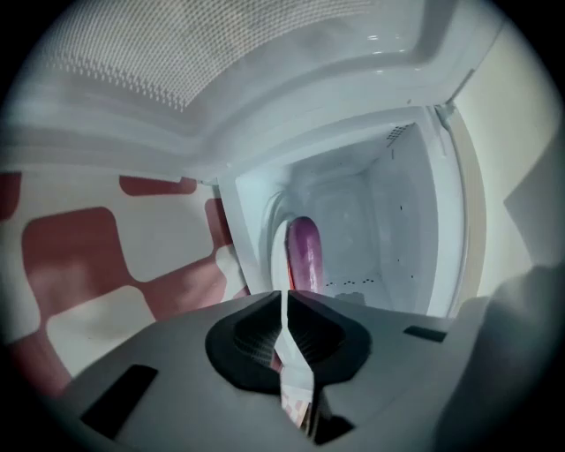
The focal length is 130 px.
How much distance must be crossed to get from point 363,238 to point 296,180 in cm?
22.6

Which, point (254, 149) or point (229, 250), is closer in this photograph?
point (254, 149)

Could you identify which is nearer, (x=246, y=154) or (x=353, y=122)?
(x=353, y=122)

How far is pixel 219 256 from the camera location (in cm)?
14.3

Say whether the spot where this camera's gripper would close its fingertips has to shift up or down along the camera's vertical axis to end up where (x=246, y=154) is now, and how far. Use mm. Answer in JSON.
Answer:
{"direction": "up", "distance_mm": 109}

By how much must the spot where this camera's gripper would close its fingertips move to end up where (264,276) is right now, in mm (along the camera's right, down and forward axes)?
(-29, 4, 31)

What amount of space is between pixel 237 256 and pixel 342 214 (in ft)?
0.88

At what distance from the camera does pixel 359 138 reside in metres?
0.09

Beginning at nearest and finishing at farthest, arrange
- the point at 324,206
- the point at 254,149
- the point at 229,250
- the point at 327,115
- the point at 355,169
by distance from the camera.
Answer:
the point at 327,115, the point at 254,149, the point at 229,250, the point at 355,169, the point at 324,206

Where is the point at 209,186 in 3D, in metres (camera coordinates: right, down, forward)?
(-0.091, -0.047, 0.149)

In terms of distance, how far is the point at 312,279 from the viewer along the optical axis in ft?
0.47

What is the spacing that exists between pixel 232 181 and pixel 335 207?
26.8 cm

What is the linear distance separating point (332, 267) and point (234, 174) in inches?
13.05

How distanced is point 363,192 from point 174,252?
36.7 cm

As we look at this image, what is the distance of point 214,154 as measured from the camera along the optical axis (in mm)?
88

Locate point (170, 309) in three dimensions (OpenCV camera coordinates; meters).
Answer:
(-0.094, 0.071, 0.080)

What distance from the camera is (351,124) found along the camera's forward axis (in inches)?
2.95

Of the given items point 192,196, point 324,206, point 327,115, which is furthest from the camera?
point 324,206

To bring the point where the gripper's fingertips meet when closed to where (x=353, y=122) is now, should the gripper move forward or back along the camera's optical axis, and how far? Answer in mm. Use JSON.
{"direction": "back", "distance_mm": 38}

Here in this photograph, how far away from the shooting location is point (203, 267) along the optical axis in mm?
121

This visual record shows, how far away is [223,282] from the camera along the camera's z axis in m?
0.14

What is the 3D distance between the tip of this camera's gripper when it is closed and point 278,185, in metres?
0.16

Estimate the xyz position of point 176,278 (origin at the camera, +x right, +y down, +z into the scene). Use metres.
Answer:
(-0.093, 0.047, 0.093)

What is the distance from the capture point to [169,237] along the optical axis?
0.314 ft

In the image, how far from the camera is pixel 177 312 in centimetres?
8.4

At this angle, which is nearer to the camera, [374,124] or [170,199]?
[374,124]

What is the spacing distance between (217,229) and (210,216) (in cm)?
1.8
